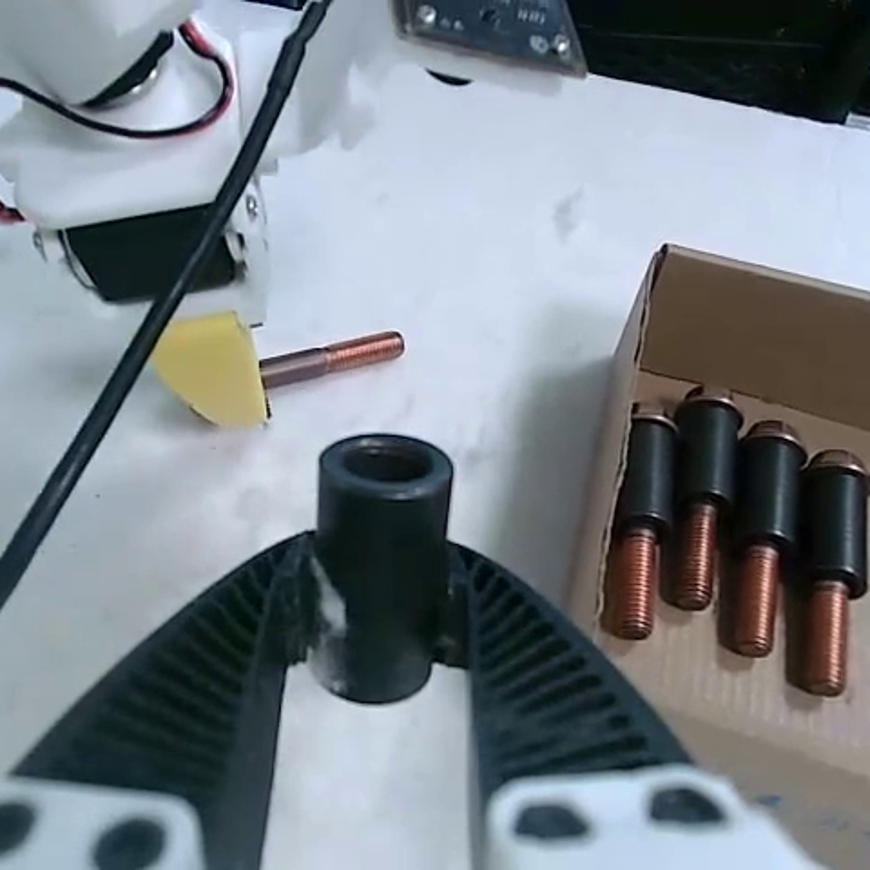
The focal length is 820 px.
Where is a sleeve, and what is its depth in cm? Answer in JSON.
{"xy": [381, 564], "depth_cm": 11.8}
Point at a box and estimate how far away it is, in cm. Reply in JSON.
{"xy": [823, 334], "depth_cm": 25.1}
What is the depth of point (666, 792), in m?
0.08
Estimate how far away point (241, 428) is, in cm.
25.7
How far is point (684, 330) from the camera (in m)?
0.26
